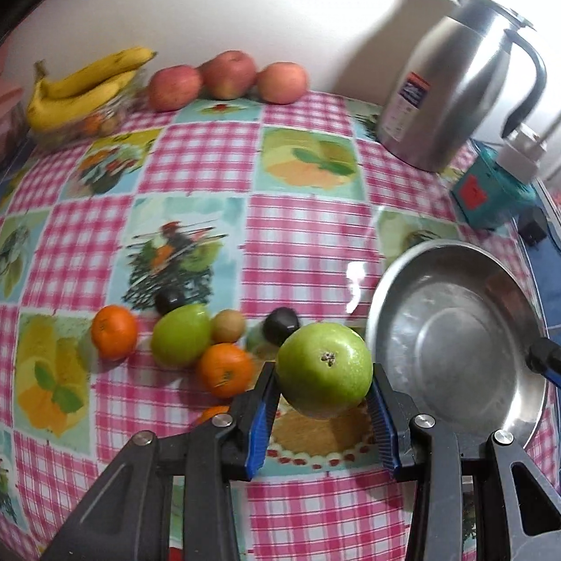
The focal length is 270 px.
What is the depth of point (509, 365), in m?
0.248
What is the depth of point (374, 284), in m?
0.242
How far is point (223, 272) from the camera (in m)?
0.213
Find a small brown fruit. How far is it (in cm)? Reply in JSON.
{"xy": [227, 325], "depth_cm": 17.8}
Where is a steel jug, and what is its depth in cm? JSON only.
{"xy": [456, 89], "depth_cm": 21.2}
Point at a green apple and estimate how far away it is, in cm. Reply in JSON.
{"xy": [324, 370], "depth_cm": 9.1}
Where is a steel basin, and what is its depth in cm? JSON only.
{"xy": [456, 340], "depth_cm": 24.3}
